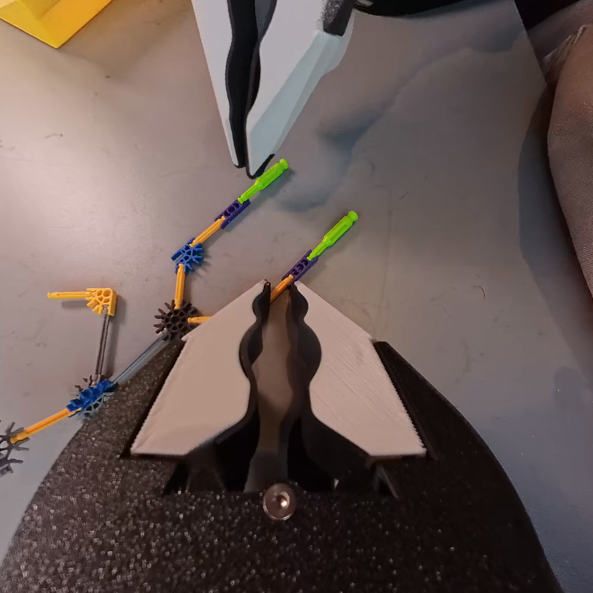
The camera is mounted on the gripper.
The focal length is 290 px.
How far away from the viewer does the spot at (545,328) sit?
Around 147mm.
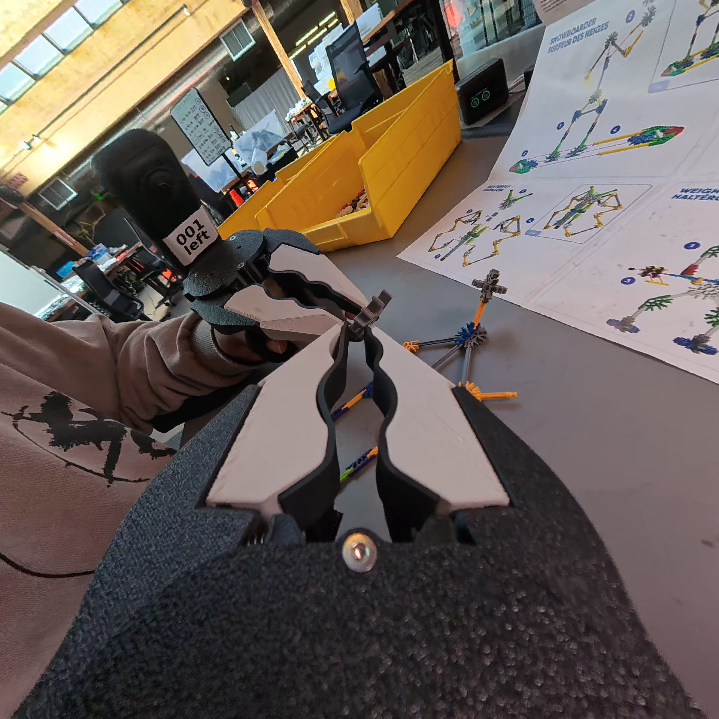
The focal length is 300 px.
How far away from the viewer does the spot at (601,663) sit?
Around 41mm.
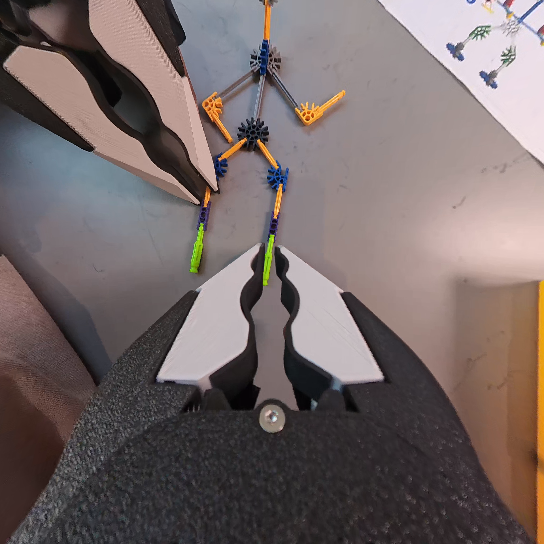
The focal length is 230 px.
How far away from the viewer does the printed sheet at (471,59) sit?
Around 163mm.
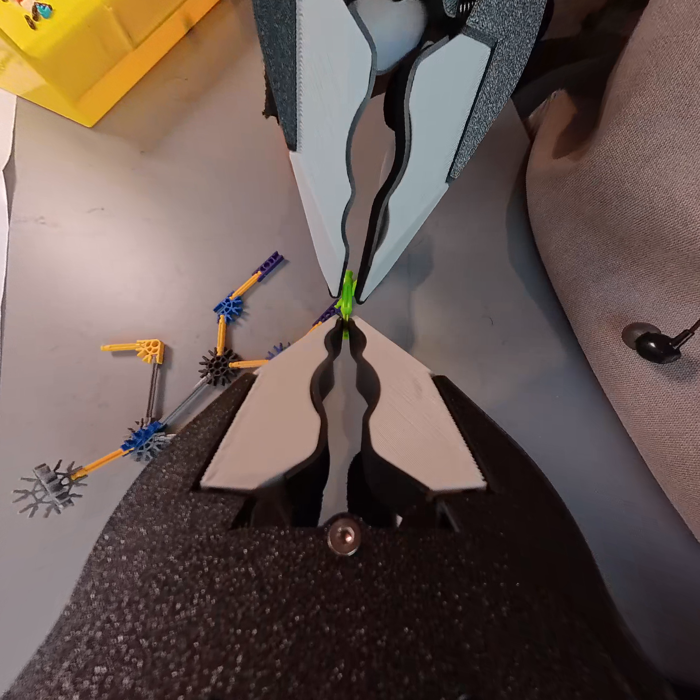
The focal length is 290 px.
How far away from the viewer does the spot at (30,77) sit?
Around 188mm.
